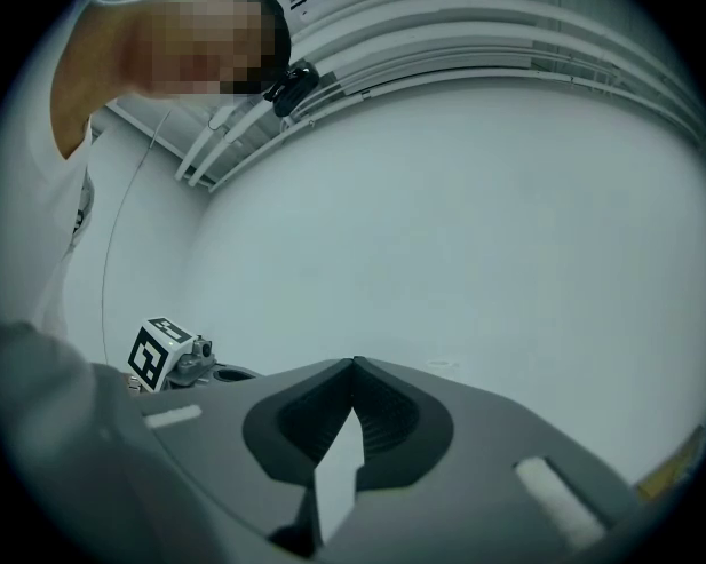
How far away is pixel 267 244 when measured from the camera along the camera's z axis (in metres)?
0.763

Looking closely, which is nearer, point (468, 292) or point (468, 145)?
point (468, 292)

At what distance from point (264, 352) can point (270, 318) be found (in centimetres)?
13.2

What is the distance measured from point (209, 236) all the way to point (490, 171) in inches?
73.81

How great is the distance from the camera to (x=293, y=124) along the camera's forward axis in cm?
93.5

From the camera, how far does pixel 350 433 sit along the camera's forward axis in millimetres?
377

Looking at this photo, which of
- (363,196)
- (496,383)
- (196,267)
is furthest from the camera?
(196,267)

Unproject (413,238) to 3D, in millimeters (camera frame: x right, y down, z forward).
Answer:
(172, -123, 465)

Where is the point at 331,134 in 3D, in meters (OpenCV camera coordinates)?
(-0.136, -0.896, 0.851)

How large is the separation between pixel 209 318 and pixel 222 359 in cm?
31.0

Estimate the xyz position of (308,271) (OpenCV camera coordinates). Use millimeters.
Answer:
(-157, -36, 597)

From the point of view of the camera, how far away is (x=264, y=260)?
735 mm

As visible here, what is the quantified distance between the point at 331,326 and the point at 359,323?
0.301 feet

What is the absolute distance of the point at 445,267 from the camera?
406 mm

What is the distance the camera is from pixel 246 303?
714 millimetres

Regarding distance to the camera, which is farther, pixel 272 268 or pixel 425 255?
pixel 272 268

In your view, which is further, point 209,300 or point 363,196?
point 209,300

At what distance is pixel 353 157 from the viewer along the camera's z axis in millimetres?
689

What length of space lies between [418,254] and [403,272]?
65 mm

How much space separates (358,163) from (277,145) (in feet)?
3.382

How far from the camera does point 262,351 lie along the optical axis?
0.593m

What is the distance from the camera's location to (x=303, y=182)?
0.792 meters

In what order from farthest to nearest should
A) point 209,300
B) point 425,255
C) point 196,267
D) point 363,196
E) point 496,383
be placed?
point 196,267 > point 209,300 > point 363,196 > point 425,255 > point 496,383
